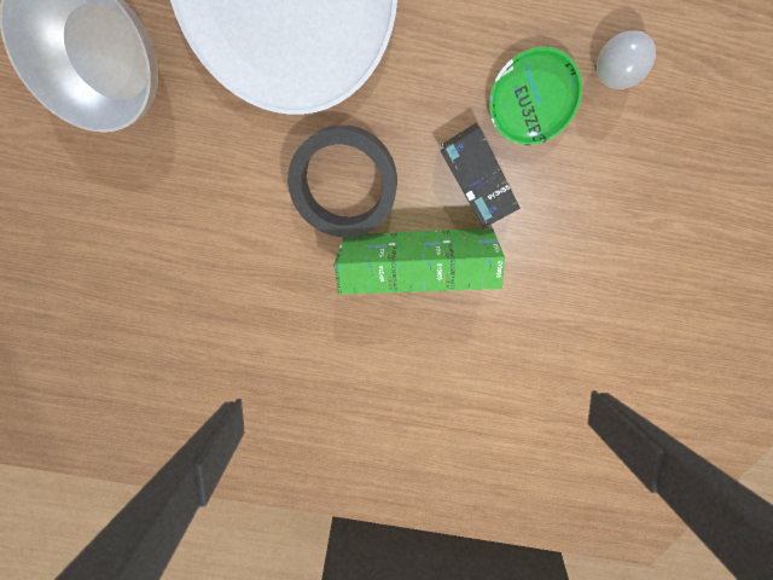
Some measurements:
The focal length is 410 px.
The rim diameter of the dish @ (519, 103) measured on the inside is 7 centimeters.
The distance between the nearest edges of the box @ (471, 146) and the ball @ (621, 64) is 10 centimeters.
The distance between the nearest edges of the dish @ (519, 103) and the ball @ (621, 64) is 1 centimeter.
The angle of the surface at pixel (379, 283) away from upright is 90 degrees.
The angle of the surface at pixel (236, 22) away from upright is 90 degrees.
